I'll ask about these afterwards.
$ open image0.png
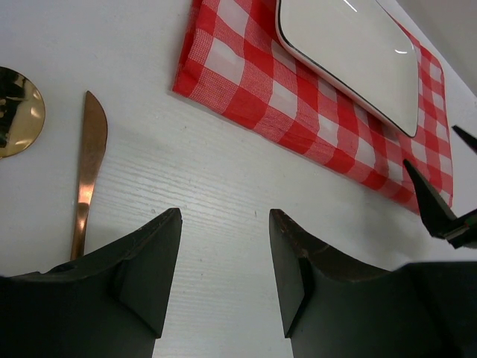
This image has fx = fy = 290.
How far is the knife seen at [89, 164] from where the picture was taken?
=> 181 millimetres
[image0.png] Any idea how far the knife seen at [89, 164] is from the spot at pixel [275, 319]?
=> 192 millimetres
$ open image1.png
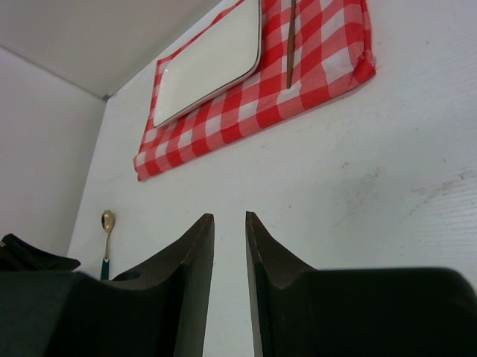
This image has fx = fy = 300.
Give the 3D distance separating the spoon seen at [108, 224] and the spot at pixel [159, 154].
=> 203 millimetres
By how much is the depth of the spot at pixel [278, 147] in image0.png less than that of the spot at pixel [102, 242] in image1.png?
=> 335 millimetres
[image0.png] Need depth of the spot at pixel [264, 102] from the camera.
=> 246 millimetres
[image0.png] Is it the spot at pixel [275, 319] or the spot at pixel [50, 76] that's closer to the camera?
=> the spot at pixel [50, 76]
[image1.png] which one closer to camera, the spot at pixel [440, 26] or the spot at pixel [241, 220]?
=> the spot at pixel [440, 26]
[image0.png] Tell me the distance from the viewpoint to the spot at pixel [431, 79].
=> 481 millimetres
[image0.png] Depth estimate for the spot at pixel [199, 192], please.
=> 225 millimetres
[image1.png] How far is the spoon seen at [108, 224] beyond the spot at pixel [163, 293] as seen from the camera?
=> 535 millimetres
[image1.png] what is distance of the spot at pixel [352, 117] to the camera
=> 302 millimetres
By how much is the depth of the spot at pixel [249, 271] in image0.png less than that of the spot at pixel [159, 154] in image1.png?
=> 270 millimetres
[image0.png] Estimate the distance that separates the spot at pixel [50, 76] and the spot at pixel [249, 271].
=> 197 millimetres
